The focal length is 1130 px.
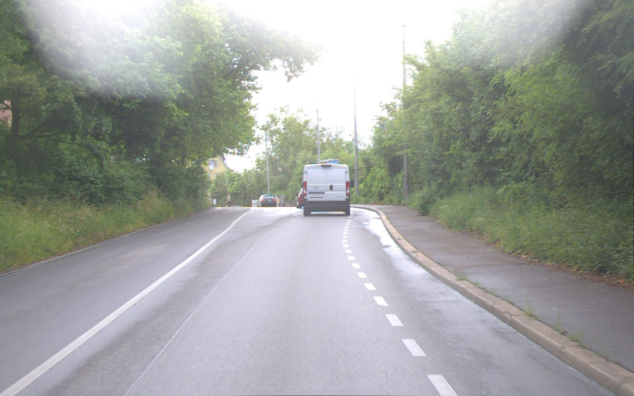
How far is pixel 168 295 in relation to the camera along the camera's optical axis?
15398mm

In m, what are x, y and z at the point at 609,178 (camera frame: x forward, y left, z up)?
(18.15, -4.72, 0.25)

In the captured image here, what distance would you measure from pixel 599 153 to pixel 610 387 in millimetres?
8627

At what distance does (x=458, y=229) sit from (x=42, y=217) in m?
10.8

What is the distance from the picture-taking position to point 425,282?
1689 cm

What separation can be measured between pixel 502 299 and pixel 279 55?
48713mm

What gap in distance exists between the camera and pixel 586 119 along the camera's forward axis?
17.9 m

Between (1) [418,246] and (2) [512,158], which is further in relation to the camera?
(2) [512,158]

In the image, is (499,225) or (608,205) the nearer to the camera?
(608,205)

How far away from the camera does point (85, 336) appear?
1142 cm

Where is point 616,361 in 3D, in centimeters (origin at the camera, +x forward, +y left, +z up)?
(891, -237, -131)

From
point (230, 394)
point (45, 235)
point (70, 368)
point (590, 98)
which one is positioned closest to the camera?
point (230, 394)

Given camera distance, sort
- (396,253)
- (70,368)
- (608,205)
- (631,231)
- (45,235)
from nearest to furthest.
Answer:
(70,368) < (631,231) < (608,205) < (396,253) < (45,235)

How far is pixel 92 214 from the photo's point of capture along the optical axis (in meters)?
32.2

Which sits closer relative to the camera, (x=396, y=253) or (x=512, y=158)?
(x=396, y=253)

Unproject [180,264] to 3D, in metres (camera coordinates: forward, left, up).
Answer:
(21.11, 2.51, -1.31)

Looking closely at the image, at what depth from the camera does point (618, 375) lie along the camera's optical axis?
27.1 ft

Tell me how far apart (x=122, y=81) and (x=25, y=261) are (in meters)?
9.52

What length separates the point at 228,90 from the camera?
55.4m

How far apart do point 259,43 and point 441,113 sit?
2648cm

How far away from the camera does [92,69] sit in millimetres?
30220

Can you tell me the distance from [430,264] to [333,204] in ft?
91.9

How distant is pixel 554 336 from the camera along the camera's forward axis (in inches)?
412
